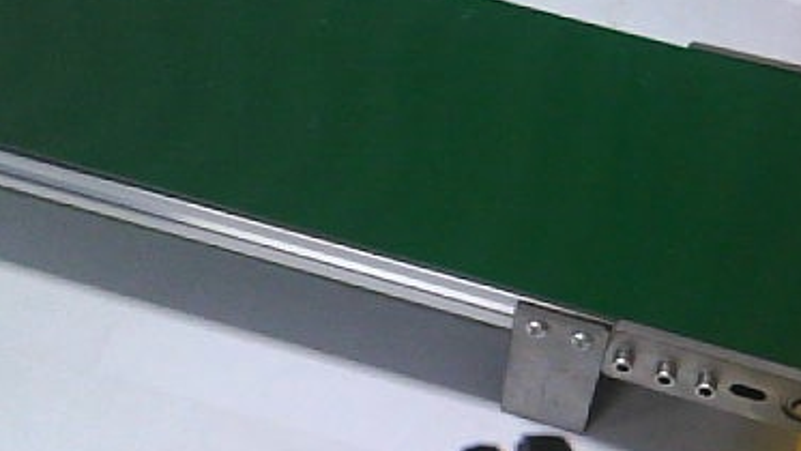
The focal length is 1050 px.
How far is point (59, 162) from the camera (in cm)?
37.6
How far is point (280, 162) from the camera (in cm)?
38.3
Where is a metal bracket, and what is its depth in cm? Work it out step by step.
Location: (559, 346)
Edges: (510, 355), (597, 378)
Apparent size = √((597 - 510)² + (378 - 355)²) = 90 px
True size ≈ 3.2 cm
Depth = focal length · true size / apparent size = 1050 · 3.2 / 90 = 37.3 cm
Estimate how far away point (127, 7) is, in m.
0.43
